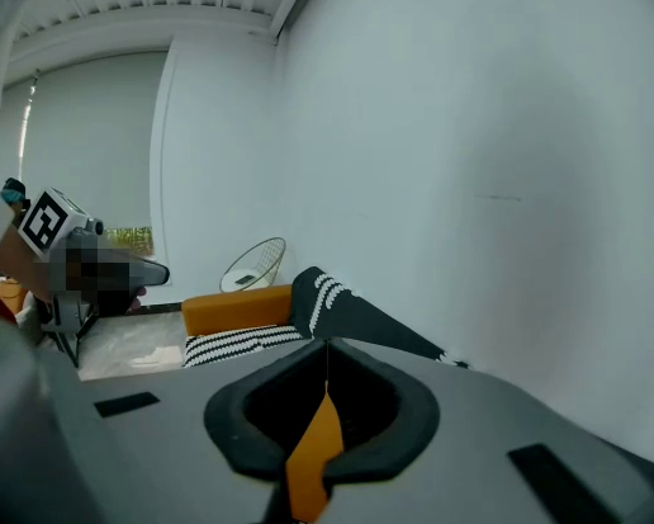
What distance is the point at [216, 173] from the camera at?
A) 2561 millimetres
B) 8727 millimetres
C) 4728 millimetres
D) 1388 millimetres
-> D)
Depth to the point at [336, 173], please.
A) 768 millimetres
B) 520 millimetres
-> A)
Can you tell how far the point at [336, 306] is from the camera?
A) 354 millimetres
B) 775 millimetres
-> B)
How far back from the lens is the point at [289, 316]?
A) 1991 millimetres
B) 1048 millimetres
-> B)
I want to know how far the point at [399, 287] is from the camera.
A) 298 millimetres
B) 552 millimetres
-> B)
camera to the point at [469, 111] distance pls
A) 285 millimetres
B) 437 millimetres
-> A)
